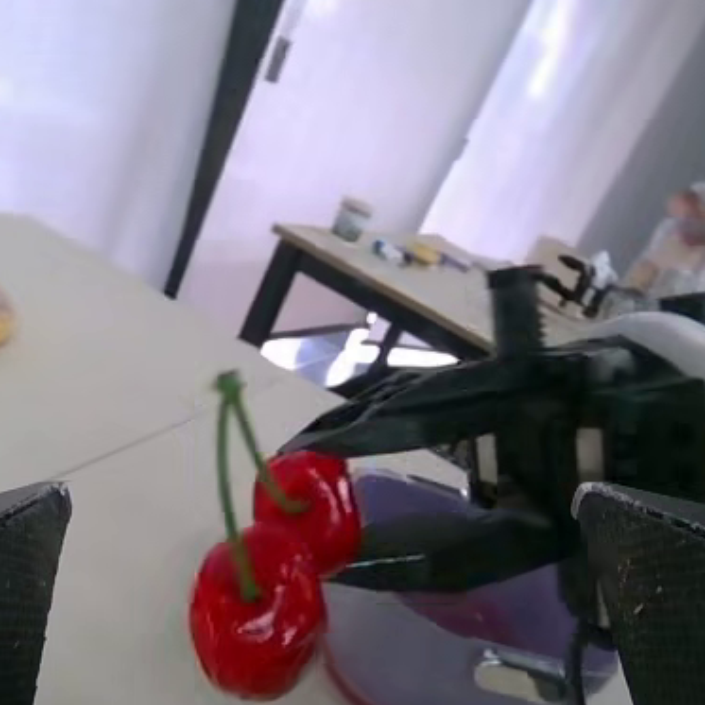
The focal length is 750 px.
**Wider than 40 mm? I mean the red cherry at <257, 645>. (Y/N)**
N

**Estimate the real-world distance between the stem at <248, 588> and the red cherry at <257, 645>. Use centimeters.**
1.0 cm

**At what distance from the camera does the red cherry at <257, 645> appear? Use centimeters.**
12.8 cm

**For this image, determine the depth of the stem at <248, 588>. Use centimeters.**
13.0 cm

